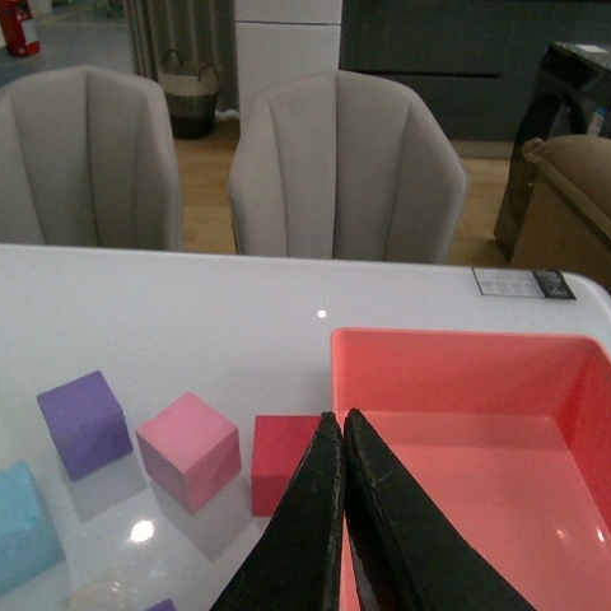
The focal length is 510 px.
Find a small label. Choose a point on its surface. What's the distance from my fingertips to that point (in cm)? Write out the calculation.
Where the fingertips would meet: pixel (340, 425), depth ≈ 10.0 cm
Small label: pixel (505, 283), depth ≈ 74.6 cm
Forward = object depth − fingertip depth = 74.6 − 10.0 = 64.6 cm
Right of the fingertips ≈ 29.5 cm
Down from the fingertips ≈ -6.4 cm
Straight-line distance = √(forward² + right² + down²) = √(64.6² + 29.5² + (-6.4)²) = 71.3 cm
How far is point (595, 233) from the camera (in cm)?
122.9
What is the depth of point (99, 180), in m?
1.013
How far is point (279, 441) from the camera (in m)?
0.418
